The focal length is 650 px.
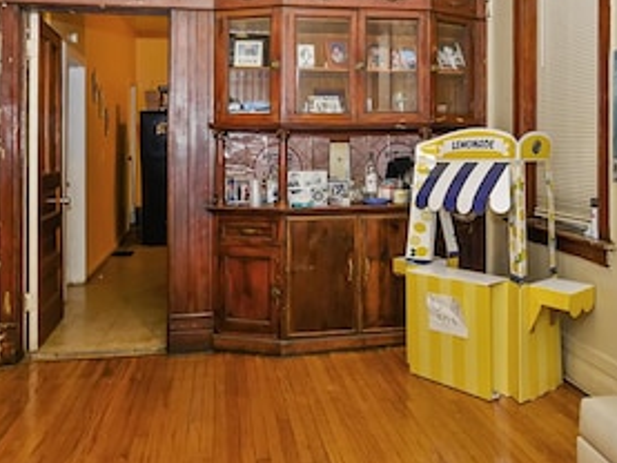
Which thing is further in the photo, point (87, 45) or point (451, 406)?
point (87, 45)

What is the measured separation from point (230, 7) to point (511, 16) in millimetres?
1830

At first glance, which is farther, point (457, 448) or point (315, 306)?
point (315, 306)

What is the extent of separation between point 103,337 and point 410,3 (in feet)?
10.1

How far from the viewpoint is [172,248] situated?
172 inches

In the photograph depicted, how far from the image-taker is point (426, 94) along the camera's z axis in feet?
13.7

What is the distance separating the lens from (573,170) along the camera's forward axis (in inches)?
142

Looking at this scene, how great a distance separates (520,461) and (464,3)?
294 centimetres

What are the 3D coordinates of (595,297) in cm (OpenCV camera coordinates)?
(147, 33, 331)

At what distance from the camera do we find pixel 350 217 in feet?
13.9

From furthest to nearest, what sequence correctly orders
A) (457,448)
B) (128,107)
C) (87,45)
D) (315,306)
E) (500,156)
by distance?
(128,107) → (87,45) → (315,306) → (500,156) → (457,448)

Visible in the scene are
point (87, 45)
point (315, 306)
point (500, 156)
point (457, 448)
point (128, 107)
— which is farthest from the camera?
point (128, 107)

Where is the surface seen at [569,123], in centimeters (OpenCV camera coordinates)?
(149, -62, 361)

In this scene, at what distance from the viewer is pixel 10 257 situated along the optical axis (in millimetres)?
4160

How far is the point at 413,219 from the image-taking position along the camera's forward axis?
3.88 m

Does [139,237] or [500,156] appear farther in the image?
[139,237]

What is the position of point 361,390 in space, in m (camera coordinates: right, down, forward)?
(0.30, 0.85, 3.64)

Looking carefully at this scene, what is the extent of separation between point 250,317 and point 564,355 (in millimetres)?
1919

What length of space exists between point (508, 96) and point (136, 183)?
6528mm

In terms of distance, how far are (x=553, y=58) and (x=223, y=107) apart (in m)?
2.07

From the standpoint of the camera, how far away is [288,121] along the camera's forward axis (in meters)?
4.12

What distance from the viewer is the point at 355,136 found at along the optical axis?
14.4 ft

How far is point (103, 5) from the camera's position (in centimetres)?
409
